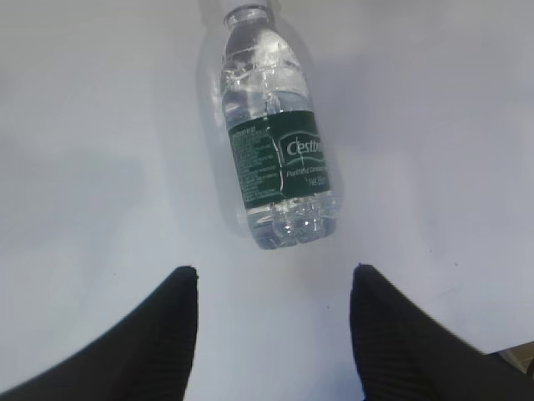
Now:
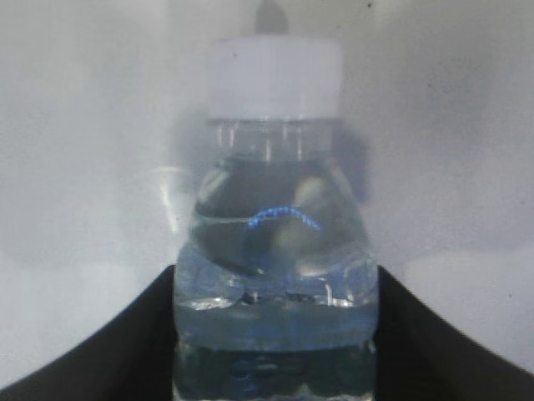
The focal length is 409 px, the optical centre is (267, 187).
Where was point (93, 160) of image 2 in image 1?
[175, 66]
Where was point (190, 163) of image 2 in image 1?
[216, 60]
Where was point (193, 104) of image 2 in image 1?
[213, 37]
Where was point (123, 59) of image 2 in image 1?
[184, 24]
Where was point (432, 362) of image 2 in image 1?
on the gripper
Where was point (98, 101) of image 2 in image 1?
[176, 42]
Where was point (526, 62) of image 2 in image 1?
out of view
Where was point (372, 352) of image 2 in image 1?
on the gripper
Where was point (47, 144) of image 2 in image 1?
[156, 63]
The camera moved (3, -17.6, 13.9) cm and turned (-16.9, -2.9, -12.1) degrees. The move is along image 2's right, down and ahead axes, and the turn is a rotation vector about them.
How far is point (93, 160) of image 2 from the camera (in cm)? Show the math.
In image 1: (175, 66)
Lens distortion: small
Without the rotation = (175, 66) rotated by (16.9, 2.9, 12.1) degrees = (229, -98)
Shift in y = -98 - 160 = -258 px
Pixels from centre = -98 - 187 = -285 px
Depth = (focal length × move down - pixels from centre × move ahead) / shift = (409 × (-17.6) - (-285) × 13.9) / (-258) = (-7198.4 - (-3961.5)) / (-258) = -3236.9 / (-258) = 12.5 cm
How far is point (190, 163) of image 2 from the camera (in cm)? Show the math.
In image 1: (216, 60)
Lens distortion: small
Without the rotation = (216, 60) rotated by (16.9, 2.9, 12.1) degrees = (277, -96)
Shift in y = -96 - 163 = -259 px
Pixels from centre = -96 - 187 = -283 px
Depth = (focal length × move down - pixels from centre × move ahead) / shift = (409 × (-17.6) - (-283) × 13.9) / (-259) = (-7198.4 - (-3933.7)) / (-259) = -3264.7 / (-259) = 12.6 cm
